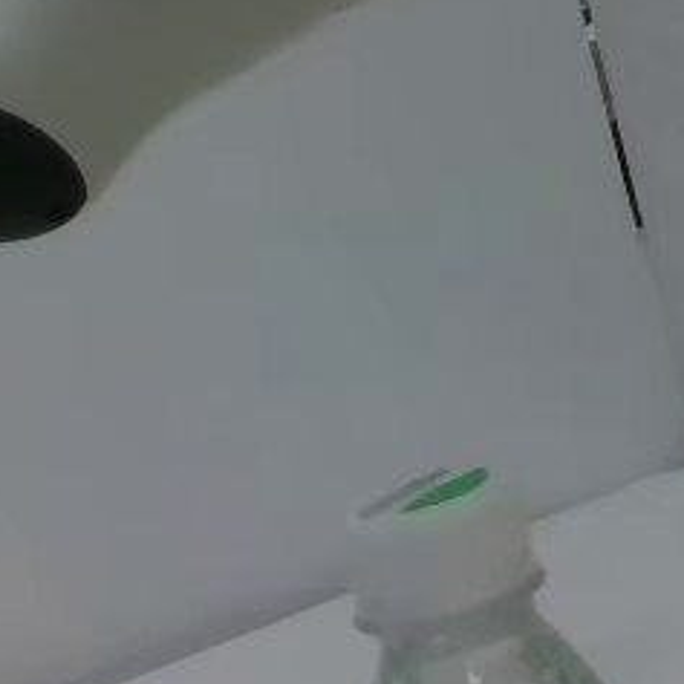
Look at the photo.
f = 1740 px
How wide must the gripper open to fit around the bottle cap (inches)?
1.1 inches
From this vantage point, how far off is the bottle cap (inches)?
11.0 inches
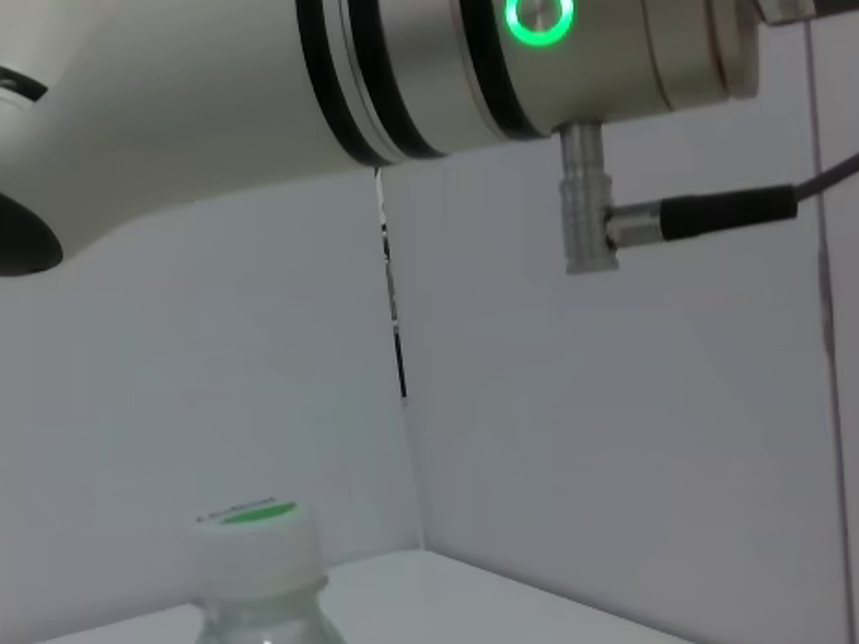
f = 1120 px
From this vantage point, how far off is the bottle cap (inches)?
9.3 inches
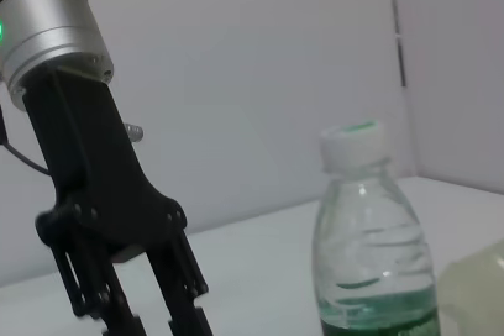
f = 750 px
From this vantage point, how far off is the bottle cap seen at (353,147) (inches)?
13.9 inches
